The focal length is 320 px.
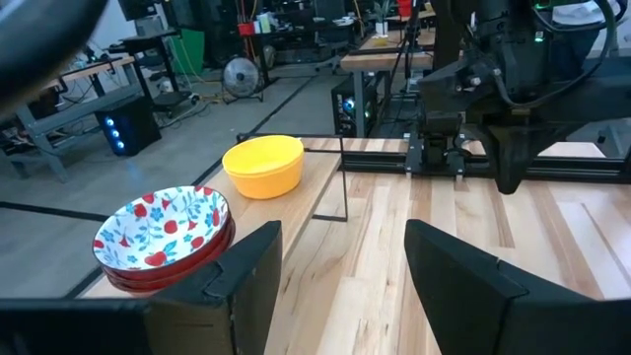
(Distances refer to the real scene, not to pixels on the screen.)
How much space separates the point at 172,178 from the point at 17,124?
1551 mm

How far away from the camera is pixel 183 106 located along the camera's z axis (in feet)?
13.726

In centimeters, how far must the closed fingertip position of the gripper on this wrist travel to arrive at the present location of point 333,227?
51.2

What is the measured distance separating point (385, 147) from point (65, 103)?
12.189ft

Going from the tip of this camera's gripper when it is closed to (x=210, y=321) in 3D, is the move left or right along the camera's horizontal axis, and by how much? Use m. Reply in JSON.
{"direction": "left", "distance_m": 0.027}

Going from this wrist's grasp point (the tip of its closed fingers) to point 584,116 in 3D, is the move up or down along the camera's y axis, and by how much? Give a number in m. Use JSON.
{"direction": "up", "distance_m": 0.063}

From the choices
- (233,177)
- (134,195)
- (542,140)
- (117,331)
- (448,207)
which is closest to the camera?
(117,331)

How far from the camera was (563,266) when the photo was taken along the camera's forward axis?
471mm

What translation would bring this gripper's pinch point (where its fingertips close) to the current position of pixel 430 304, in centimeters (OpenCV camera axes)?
(2.2, 1.6, -2.0)

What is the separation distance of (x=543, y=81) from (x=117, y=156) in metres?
3.703

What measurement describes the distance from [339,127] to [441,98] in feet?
8.353

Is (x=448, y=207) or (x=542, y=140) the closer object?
(x=542, y=140)

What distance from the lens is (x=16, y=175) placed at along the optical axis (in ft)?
10.212

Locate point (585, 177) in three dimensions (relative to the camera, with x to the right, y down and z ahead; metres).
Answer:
(0.536, -0.007, 0.632)

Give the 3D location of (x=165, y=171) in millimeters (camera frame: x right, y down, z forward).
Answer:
(-1348, -83, 2814)

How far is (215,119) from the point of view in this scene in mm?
3813

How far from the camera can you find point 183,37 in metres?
4.601

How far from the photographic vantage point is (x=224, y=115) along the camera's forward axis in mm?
3880

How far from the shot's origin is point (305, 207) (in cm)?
43.1

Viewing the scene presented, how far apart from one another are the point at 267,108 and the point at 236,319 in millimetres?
3991

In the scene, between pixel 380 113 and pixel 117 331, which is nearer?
pixel 117 331

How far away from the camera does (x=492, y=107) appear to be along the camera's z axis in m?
0.286

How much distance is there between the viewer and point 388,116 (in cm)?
294.9

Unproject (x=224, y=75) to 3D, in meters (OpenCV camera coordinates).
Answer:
(-1.245, -1.403, 4.251)

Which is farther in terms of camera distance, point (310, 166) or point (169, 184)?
point (169, 184)

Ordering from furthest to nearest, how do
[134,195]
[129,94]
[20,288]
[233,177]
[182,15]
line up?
[182,15], [129,94], [134,195], [20,288], [233,177]

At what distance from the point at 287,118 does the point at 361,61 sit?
5.711 ft
